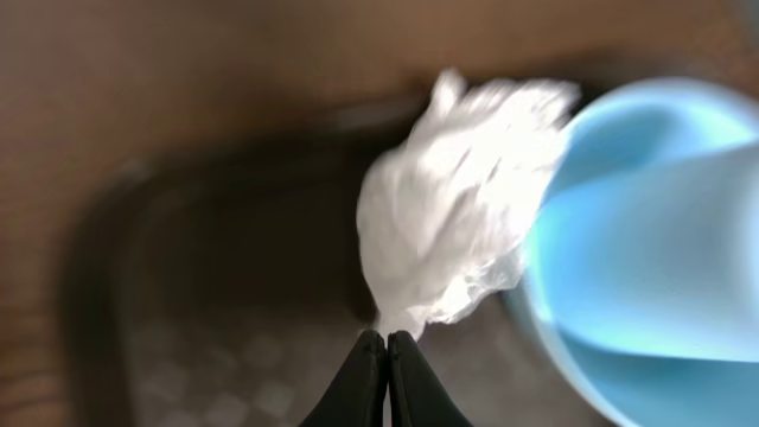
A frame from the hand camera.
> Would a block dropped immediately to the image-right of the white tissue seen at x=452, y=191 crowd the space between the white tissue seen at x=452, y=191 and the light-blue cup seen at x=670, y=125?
yes
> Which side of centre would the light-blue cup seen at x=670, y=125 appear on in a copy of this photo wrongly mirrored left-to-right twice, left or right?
right
